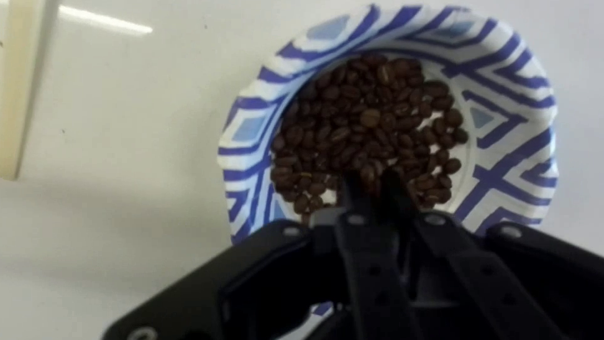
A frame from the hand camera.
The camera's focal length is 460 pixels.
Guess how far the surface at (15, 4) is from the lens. Maybe 18.4 cm.
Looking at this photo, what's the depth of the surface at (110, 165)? About 21.7 cm.
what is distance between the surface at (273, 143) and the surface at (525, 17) ~13.1 cm
